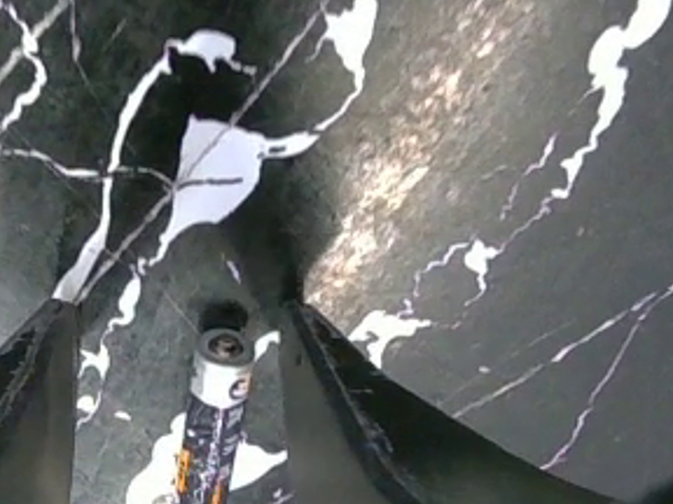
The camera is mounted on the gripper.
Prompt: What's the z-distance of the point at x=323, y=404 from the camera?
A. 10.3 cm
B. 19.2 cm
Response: A. 10.3 cm

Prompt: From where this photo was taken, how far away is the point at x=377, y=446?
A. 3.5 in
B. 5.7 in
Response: A. 3.5 in

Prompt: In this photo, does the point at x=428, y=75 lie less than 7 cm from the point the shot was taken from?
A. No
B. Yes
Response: A. No

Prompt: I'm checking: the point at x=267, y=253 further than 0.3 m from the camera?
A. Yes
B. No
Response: B. No

